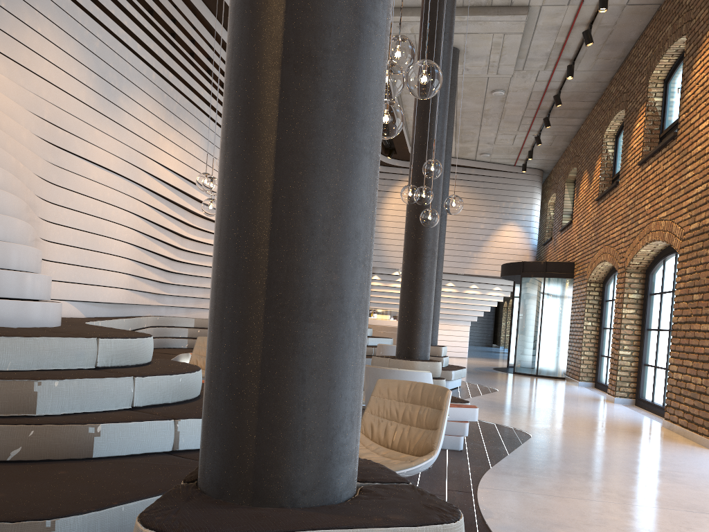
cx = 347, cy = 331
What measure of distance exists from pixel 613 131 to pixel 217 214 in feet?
42.0

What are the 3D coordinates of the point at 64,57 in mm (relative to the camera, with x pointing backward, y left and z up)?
(-5751, 2669, 2589)

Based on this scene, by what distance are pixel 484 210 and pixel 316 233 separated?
1854cm

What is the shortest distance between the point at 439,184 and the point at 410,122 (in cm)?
967

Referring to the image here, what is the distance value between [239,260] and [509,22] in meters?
10.2

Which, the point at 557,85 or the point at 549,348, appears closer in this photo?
the point at 557,85

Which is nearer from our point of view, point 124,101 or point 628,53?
point 124,101

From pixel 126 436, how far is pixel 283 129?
2088mm

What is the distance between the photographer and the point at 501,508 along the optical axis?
3.79 m

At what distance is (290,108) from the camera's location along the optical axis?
1.26 m

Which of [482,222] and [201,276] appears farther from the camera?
[482,222]

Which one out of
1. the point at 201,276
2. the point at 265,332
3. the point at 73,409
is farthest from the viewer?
the point at 201,276

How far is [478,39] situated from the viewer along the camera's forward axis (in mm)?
10428

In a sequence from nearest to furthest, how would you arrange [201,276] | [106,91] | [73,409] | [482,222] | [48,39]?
[73,409] → [48,39] → [106,91] → [201,276] → [482,222]

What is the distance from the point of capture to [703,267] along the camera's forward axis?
694 centimetres

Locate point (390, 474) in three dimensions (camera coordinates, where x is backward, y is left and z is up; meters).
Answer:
(-1.61, -0.11, -0.37)

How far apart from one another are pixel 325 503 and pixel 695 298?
23.3 feet

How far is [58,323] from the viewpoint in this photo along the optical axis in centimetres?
412

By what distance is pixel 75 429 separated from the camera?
2767 millimetres

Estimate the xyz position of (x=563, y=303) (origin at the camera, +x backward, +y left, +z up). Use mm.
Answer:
(-14416, -5097, 669)

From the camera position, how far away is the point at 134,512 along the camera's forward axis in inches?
90.6

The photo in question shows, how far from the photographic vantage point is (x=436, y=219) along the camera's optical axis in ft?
17.3

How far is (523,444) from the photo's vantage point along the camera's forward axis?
19.5 feet
